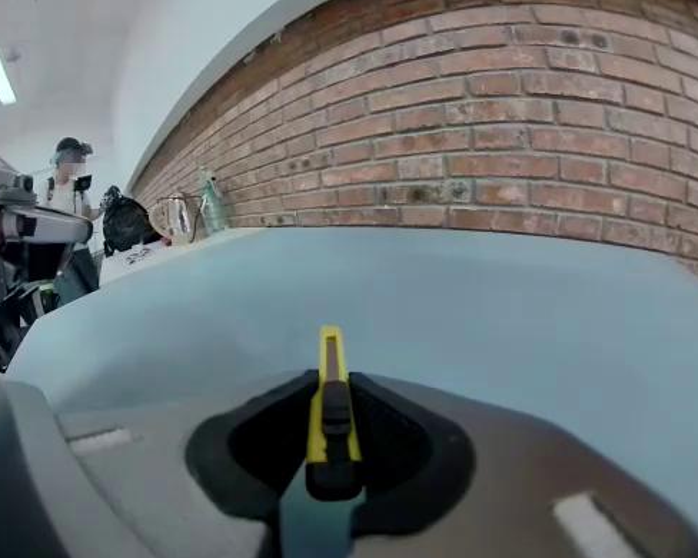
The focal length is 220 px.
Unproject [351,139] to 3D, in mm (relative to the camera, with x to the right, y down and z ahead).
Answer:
(10, -361, 502)

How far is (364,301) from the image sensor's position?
0.238 metres

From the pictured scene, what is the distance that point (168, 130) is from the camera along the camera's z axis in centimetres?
87.0

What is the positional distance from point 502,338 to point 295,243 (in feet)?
1.500

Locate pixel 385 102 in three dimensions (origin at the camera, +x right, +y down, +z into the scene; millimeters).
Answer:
(92, -412, 420)

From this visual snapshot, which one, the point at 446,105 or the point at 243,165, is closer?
the point at 446,105

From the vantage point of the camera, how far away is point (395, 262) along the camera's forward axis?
328mm

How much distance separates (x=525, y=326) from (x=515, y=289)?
7.1 centimetres

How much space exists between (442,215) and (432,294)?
0.312 meters

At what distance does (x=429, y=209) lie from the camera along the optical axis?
0.479 metres

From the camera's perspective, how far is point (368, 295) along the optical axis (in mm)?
248

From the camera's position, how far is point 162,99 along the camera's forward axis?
0.670 metres

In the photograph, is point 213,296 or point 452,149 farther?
point 452,149

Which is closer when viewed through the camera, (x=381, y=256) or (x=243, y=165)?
(x=381, y=256)

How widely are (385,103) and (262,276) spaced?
47.6 centimetres

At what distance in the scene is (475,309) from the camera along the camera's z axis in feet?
0.643

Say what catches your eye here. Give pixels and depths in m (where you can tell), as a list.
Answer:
- utility knife (329, 354): 0.115 m
- brick wall (558, 122)

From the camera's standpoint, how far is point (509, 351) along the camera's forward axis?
0.465ft
